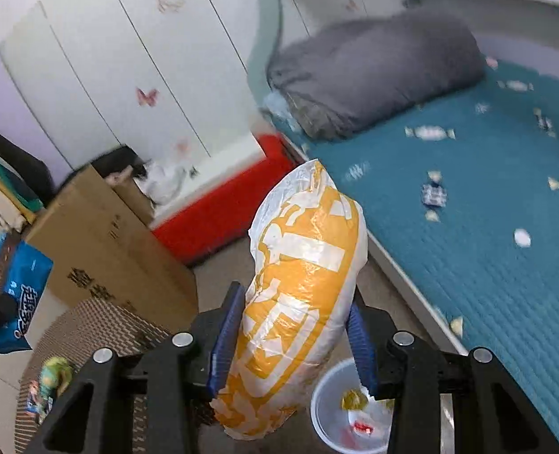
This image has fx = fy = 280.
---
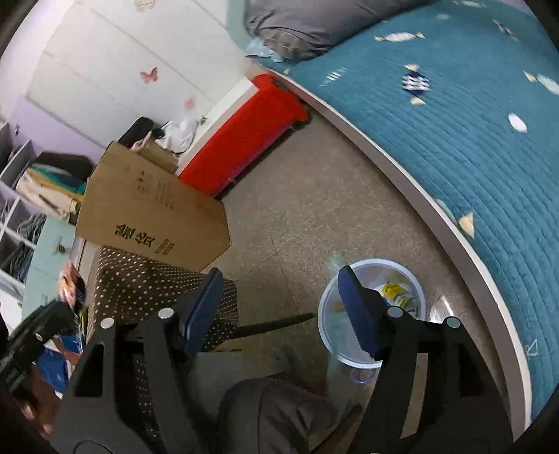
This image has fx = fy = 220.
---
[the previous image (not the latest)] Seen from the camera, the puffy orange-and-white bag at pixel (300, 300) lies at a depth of 3.7 inches.
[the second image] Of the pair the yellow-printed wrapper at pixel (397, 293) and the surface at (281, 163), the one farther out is the surface at (281, 163).
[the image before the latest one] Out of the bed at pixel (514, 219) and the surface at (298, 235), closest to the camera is the surface at (298, 235).
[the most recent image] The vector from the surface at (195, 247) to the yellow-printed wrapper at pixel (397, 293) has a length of 38.5 inches.
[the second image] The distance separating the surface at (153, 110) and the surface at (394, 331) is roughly 61.2 inches.
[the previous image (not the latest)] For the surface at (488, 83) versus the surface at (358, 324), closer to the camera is the surface at (358, 324).
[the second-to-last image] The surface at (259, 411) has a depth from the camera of 3.7 inches.
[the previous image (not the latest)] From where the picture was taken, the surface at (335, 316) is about 3.7 inches away.
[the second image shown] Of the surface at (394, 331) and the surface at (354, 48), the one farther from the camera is the surface at (354, 48).
